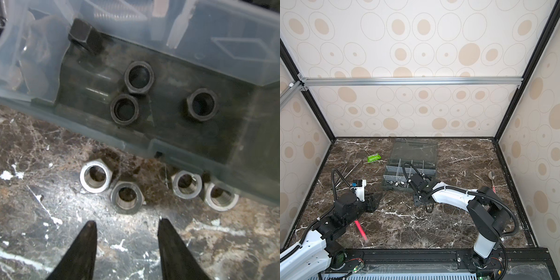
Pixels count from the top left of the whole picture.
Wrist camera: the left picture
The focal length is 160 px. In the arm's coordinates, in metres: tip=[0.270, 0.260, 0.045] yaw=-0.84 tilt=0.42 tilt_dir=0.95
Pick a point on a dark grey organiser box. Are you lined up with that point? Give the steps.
Dark grey organiser box: at (267, 155)
Where the gripper would land: (129, 209)
Gap right in the image ≈ 0.082 m
Gap up in the image ≈ 0.042 m
Image right, in the arm's axes = (cos(yaw), sin(yaw)) = (cos(-0.84), sin(-0.84)) = (0.667, -0.745)
Image up, in the arm's axes = (-sin(yaw), cos(yaw)) = (0.745, 0.667)
Move = gap right × image right + gap up × image up = 0.082 × (0.667, -0.745) + 0.042 × (0.745, 0.667) = (0.086, -0.033) m
New position = tip + move = (0.270, 0.260) + (0.086, -0.033) = (0.356, 0.227) m
Distance to move = √(0.086² + (-0.033)²) = 0.092 m
Lined up (within 0.02 m)? 0.092 ≥ 0.02, so no
